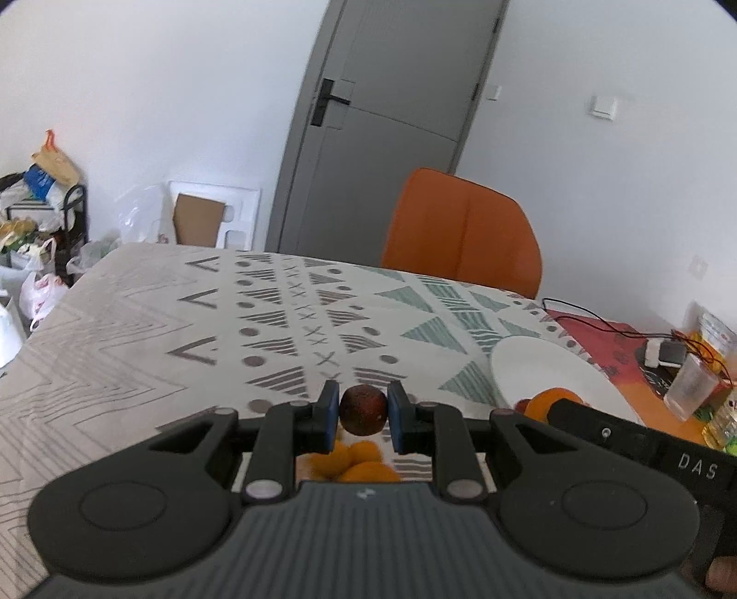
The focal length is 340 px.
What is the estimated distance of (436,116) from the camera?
5.030 feet

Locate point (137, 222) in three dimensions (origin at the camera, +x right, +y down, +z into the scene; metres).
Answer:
(-0.996, -0.374, 1.225)

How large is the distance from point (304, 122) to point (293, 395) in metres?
1.479

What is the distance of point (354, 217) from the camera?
1714mm

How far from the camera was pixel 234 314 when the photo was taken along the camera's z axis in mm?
322

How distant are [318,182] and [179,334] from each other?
56.69 inches

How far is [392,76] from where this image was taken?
53.85 inches

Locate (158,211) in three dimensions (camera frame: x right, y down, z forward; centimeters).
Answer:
(-89.1, -41.6, 124.3)

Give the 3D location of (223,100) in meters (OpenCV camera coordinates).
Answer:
(-0.637, -0.934, 1.238)

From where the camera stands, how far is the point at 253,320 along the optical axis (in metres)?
0.323

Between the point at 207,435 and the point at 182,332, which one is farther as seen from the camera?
the point at 182,332

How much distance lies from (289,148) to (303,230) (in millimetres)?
420

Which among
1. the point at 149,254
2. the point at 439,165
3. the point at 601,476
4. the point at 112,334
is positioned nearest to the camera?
the point at 601,476

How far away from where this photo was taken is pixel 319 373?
0.282m

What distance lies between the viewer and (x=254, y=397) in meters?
0.238

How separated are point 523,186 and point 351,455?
1.367 metres

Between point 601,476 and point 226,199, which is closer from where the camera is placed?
point 601,476

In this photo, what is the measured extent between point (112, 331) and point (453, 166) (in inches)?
70.94

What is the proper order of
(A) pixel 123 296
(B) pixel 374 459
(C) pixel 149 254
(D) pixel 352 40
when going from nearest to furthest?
(B) pixel 374 459 → (A) pixel 123 296 → (C) pixel 149 254 → (D) pixel 352 40

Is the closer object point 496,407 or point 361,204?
point 496,407

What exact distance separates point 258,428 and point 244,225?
162.2cm

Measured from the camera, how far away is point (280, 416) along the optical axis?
0.092 meters

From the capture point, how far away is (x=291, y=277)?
0.422 m
